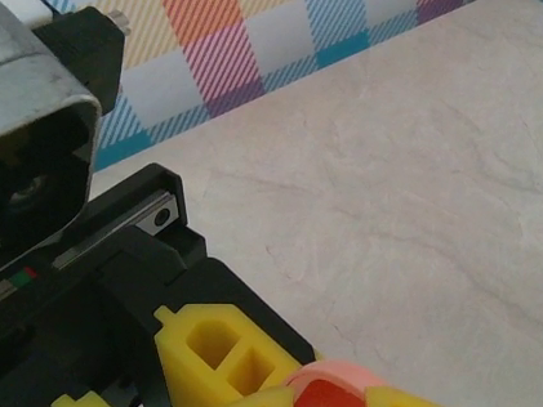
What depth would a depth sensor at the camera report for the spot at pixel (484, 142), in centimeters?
Around 52.1 centimetres.

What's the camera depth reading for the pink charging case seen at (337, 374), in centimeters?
Around 9.7 centimetres.

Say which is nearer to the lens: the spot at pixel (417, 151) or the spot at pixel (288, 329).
The spot at pixel (288, 329).

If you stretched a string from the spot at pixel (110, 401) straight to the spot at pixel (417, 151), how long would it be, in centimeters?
Around 45.6 centimetres.

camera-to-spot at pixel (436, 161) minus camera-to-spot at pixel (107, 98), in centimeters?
Around 41.7 centimetres.

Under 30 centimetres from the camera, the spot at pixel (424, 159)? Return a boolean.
False

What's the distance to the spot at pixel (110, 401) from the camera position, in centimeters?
Around 14.3 centimetres.

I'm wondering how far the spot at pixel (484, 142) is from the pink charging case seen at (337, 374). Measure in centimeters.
Around 48.5 centimetres.

